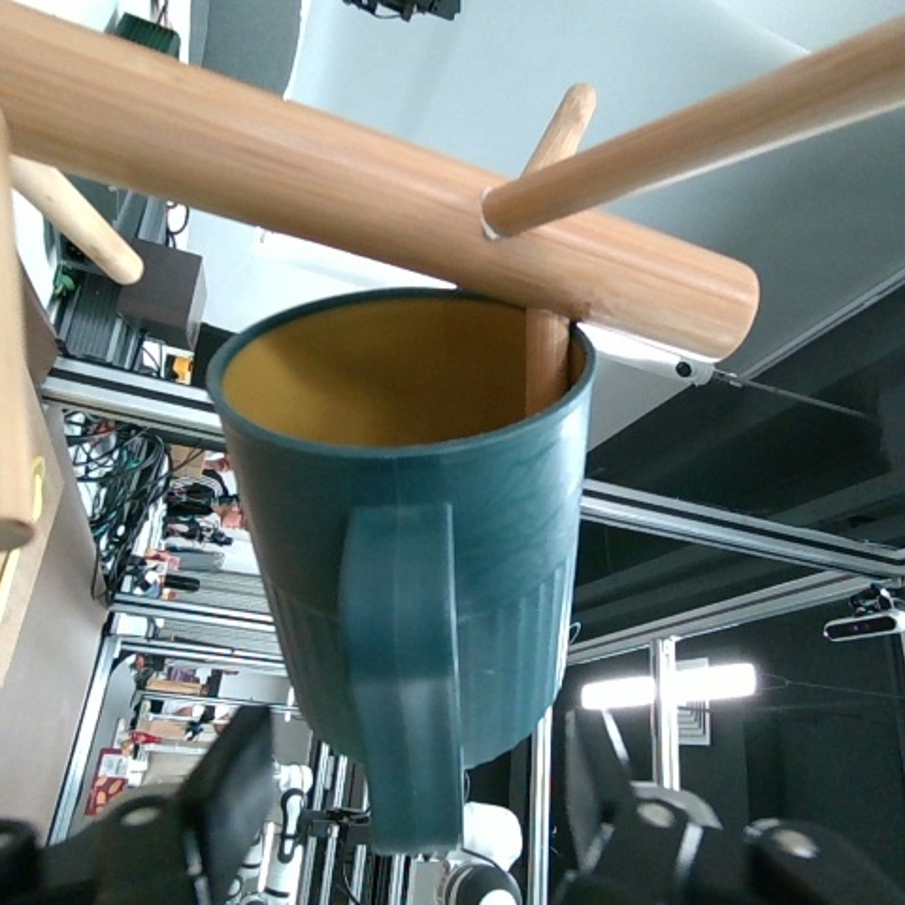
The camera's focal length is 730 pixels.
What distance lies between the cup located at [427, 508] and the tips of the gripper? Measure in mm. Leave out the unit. 65
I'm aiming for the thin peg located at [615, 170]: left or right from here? right
